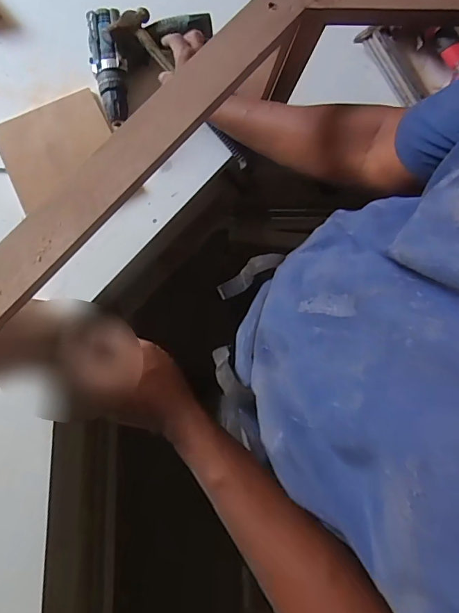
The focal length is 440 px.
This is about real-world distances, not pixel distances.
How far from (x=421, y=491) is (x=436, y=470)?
0.014 metres

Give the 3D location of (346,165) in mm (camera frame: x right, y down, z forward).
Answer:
(117, -148, 440)

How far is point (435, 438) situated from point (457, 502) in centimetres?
2.6

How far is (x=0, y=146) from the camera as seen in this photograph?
0.610 metres

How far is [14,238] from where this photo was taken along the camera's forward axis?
347 millimetres

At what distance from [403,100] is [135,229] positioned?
48.5 cm

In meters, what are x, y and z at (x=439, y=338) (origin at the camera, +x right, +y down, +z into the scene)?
(0.111, 0.012, 0.262)

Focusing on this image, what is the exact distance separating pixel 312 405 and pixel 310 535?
0.369 feet

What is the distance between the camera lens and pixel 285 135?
0.482 metres

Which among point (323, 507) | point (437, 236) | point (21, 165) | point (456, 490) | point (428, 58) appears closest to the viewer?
point (456, 490)

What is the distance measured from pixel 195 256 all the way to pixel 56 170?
80.3 cm

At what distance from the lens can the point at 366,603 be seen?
38.0 centimetres

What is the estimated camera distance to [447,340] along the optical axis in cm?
25.9

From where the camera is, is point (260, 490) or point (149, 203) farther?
point (149, 203)

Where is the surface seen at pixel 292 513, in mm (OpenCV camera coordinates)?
(45, 155, 407)

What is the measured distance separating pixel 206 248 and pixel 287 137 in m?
0.938

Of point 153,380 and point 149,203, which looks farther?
point 149,203

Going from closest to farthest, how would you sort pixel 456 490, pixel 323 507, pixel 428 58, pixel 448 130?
pixel 456 490 < pixel 448 130 < pixel 323 507 < pixel 428 58

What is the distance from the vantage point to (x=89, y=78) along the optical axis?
2.077ft

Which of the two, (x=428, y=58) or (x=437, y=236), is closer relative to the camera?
(x=437, y=236)

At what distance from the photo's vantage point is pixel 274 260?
18.18 inches

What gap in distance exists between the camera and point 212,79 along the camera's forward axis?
1.255 feet

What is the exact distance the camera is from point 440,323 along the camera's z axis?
0.270 m
